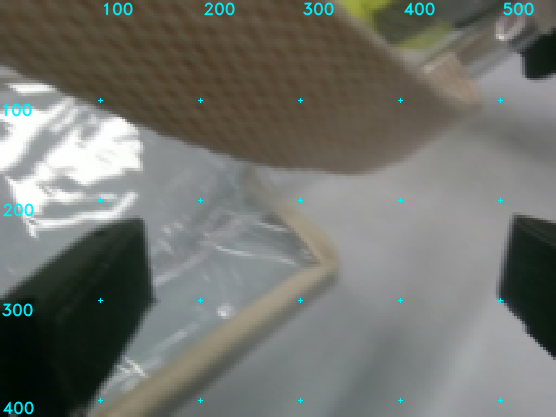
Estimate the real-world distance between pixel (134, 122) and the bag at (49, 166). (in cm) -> 18.4 cm
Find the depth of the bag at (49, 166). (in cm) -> 19.9 cm
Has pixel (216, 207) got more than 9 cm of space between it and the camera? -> yes
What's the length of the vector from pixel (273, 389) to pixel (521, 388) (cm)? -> 10.1 cm
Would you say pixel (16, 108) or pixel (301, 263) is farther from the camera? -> pixel (16, 108)
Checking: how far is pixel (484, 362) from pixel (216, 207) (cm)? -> 13.6 cm
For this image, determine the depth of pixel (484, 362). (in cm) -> 15.4 cm
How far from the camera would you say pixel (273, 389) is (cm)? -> 13.3 cm
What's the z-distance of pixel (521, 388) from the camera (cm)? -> 14.8 cm
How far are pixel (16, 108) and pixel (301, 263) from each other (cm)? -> 20.1 cm
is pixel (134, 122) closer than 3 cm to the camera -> no
